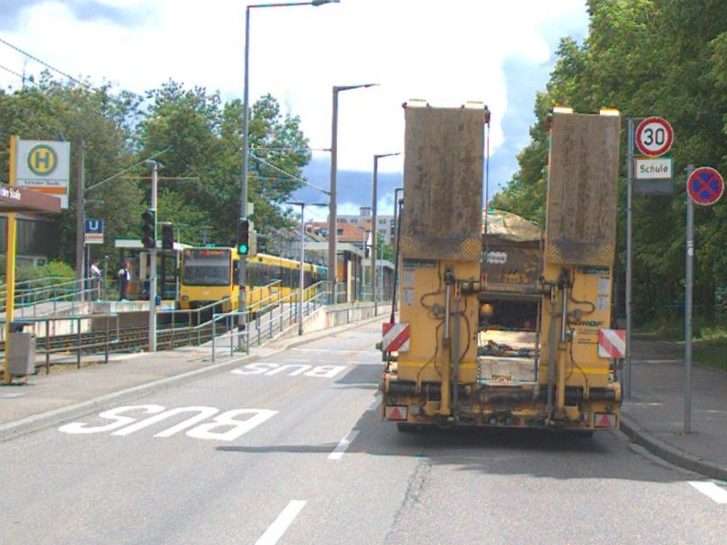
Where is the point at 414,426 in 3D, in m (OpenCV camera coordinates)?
(0.51, 1.47, 14.51)

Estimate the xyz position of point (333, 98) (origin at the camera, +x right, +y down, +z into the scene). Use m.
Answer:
(-1.20, -6.83, 59.86)

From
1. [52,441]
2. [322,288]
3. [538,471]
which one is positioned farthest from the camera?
[322,288]

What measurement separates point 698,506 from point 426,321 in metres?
3.92

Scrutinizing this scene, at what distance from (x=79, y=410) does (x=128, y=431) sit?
1558mm

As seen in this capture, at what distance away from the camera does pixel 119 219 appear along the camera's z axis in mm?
75288

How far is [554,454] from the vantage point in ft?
50.1

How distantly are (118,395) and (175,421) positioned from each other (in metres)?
2.52

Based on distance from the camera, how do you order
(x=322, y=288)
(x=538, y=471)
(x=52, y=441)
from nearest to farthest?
(x=538, y=471), (x=52, y=441), (x=322, y=288)

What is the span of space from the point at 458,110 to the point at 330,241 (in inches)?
1802

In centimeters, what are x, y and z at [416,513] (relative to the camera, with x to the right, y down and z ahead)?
(39, 170, 1071)

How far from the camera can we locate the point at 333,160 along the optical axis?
197 ft

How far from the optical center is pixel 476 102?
14.2 metres

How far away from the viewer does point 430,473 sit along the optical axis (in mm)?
13403

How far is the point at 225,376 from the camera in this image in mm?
26503

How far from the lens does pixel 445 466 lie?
1372 cm

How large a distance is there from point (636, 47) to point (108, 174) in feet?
145

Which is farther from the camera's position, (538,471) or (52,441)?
(52,441)

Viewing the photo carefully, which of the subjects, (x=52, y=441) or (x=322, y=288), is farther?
(x=322, y=288)

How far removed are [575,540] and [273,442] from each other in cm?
673

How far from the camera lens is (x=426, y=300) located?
1438 centimetres

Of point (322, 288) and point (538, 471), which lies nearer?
point (538, 471)

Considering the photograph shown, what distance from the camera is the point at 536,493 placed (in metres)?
11.9
